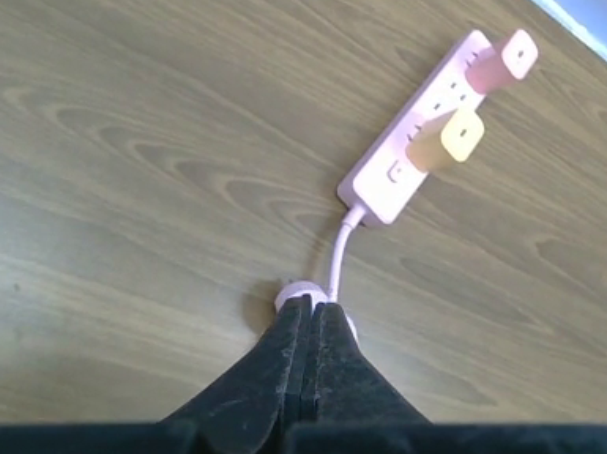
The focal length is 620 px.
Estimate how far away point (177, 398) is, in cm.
38.4
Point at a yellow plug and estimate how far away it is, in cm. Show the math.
Pixel: (448, 139)
Edge pixels: (408, 157), (482, 126)
Apparent size = sqrt((482 - 408)^2 + (157 - 126)^2) = 80 px
True size ≈ 5.8 cm
Distance from the camera = focal length * true size / apparent size = 620 * 5.8 / 80 = 45.0 cm
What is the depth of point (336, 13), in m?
0.48
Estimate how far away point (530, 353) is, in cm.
54.7
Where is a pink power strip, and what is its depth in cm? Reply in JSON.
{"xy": [382, 183], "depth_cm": 45.0}
